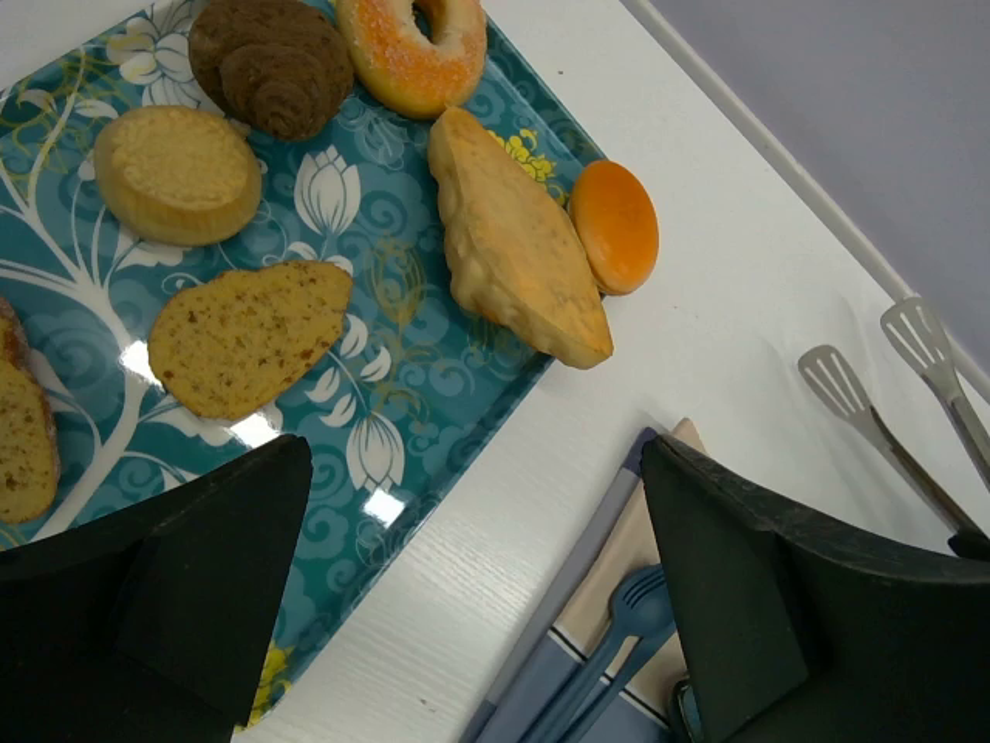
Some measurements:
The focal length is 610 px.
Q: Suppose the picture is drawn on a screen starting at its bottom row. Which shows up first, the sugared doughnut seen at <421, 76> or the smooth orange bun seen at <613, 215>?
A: the smooth orange bun
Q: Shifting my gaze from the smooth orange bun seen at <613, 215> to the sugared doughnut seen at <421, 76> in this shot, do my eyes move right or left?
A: left
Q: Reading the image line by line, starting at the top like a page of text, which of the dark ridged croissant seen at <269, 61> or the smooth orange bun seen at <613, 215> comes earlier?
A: the dark ridged croissant
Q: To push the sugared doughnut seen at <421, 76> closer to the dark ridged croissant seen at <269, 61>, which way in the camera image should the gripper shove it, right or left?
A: left
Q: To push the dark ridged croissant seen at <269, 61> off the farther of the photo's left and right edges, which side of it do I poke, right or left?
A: left
